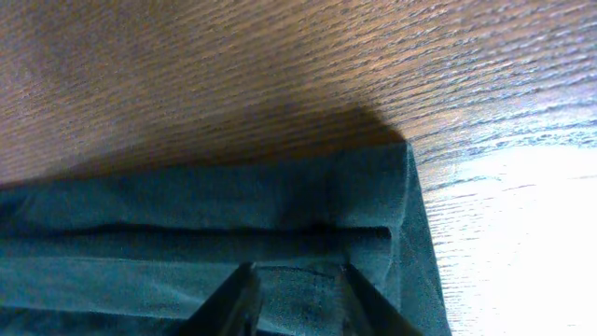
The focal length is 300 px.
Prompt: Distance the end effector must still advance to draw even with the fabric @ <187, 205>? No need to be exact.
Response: 29 millimetres in the pointing direction.

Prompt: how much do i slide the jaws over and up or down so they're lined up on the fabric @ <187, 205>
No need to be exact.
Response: 43 millimetres to the left and 8 millimetres up, then it's aligned.

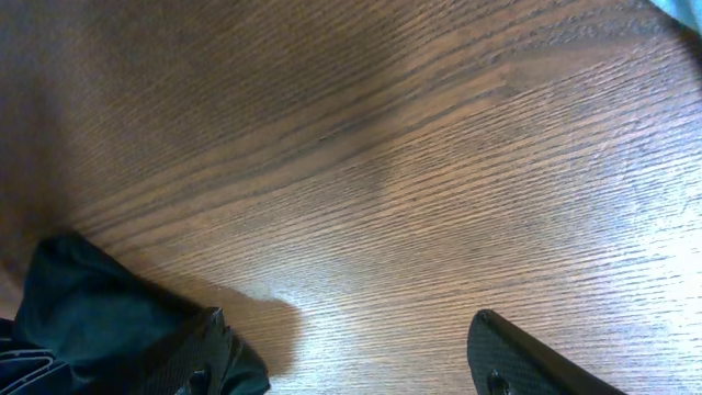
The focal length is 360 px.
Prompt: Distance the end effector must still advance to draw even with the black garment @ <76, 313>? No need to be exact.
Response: 107 millimetres in the pointing direction.

